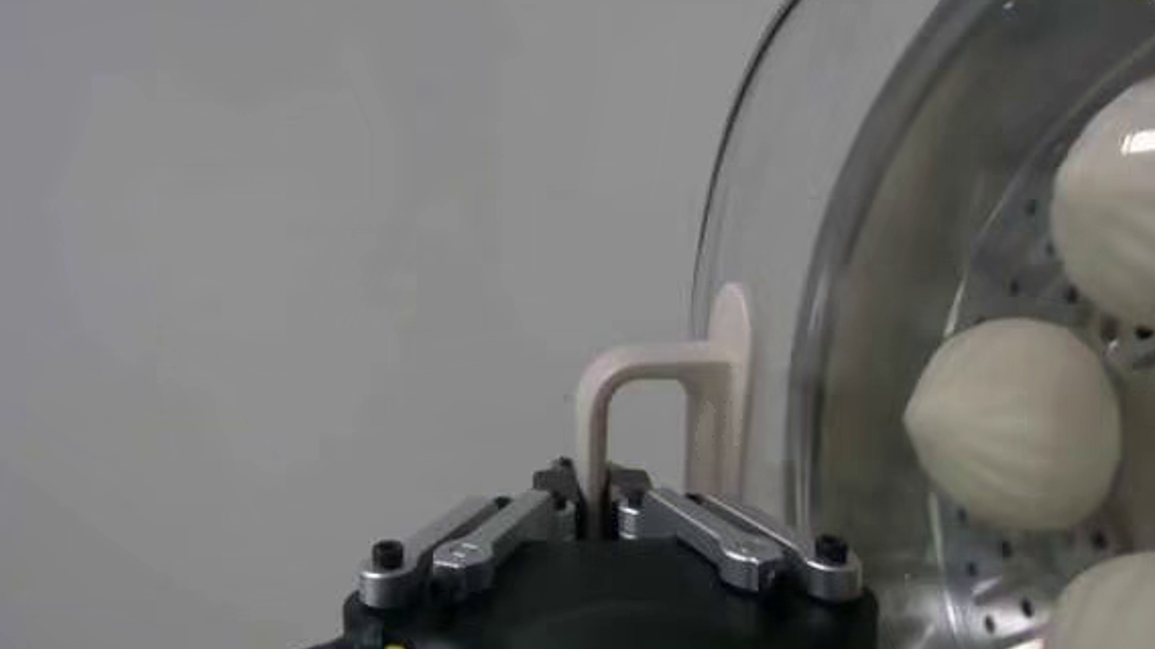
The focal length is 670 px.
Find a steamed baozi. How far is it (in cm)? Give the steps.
Pixel: (1015, 426)
Edge pixels: (974, 514), (1067, 328)
Apparent size = sqrt((1067 - 974)^2 + (514 - 328)^2) = 208 px
Real size: about 7.5 cm
Distance = focal length * real size / apparent size = 670 * 7.5 / 208 = 24.2 cm
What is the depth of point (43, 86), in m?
0.51
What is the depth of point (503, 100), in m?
0.51
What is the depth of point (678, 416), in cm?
53.8
